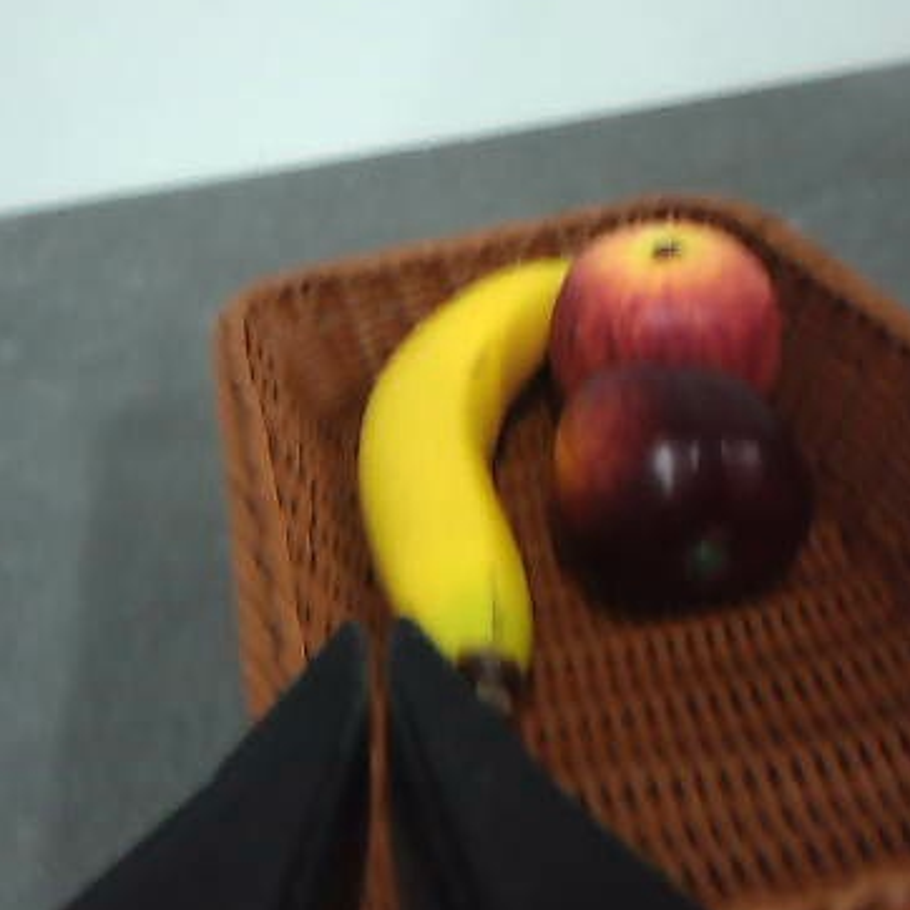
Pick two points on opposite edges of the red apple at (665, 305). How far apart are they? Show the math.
True size ≈ 6.3 cm
Endpoints: (556, 307), (774, 304)
Size in the image = √((774 - 556)² + (307 - 304)²) = 218 px
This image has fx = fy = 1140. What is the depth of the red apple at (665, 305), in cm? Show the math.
Depth = focal length · true size / size in the image = 1140 · 6.3 / 218 = 32.9 cm
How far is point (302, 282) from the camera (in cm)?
39.9
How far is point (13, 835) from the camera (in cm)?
27.8
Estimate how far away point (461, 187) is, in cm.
64.4
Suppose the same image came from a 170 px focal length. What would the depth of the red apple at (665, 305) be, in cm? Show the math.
Depth = focal length · true size / size in the image = 170 · 6.3 / 218 = 4.9 cm
